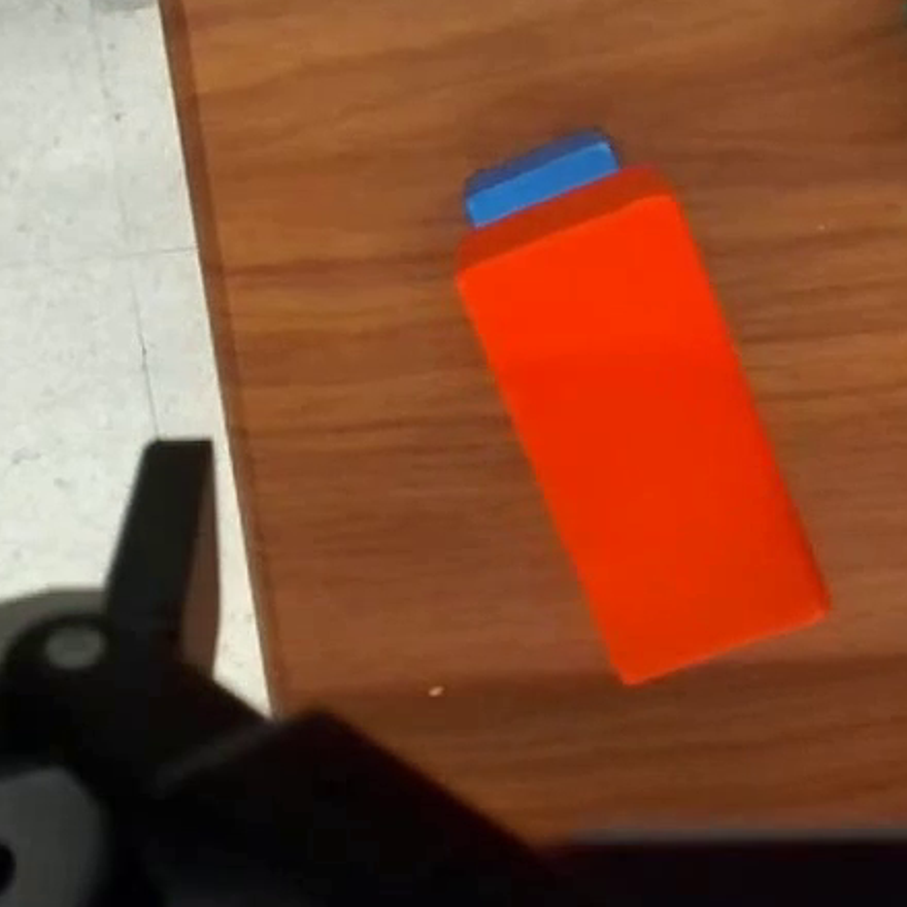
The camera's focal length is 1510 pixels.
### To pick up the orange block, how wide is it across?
about 28 mm

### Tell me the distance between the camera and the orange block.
about 184 mm

